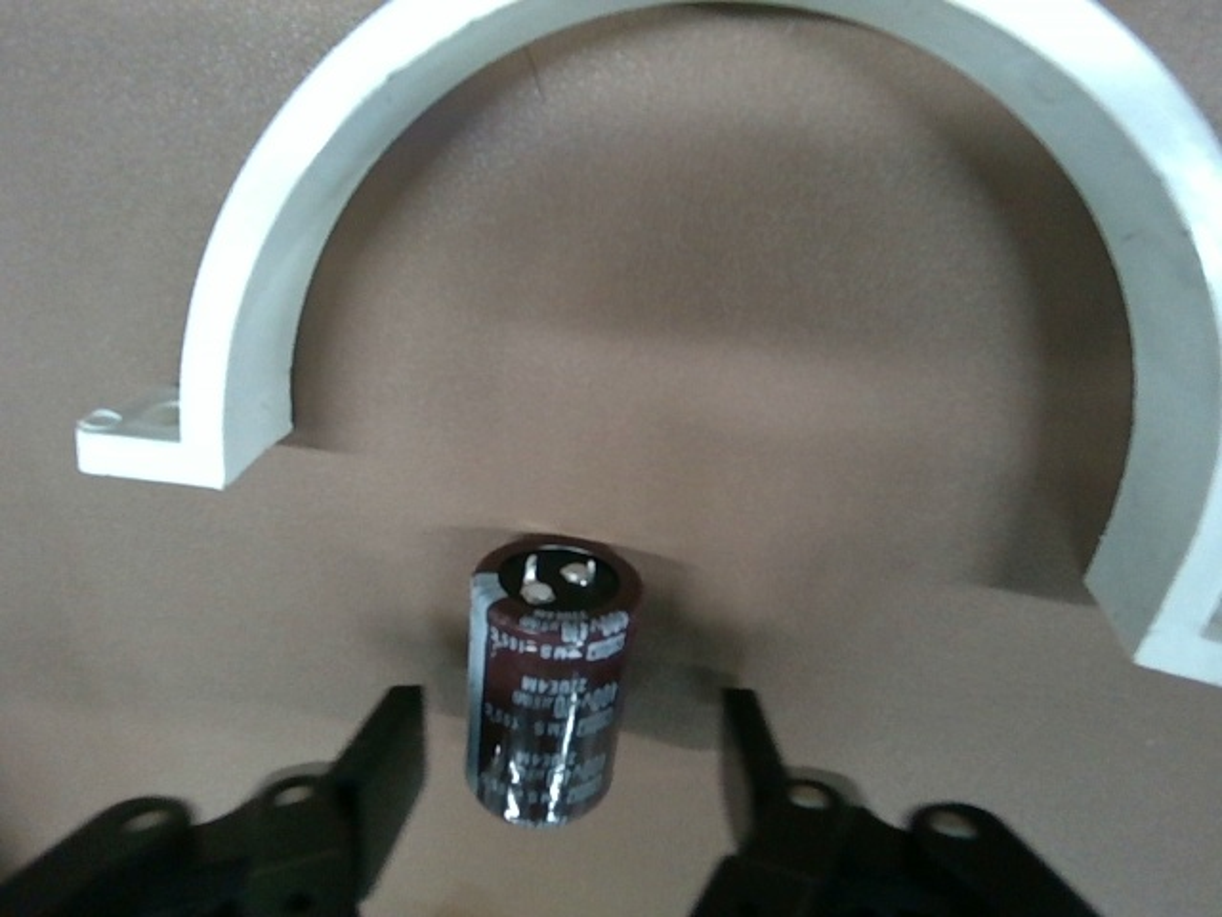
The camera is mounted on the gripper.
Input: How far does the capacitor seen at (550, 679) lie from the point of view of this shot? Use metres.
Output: 0.122 m
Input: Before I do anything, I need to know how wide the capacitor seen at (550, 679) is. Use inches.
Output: 1.1 in
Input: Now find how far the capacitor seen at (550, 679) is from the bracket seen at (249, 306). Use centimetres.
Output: 7.5 cm
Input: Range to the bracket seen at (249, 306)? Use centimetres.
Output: 11.0 cm
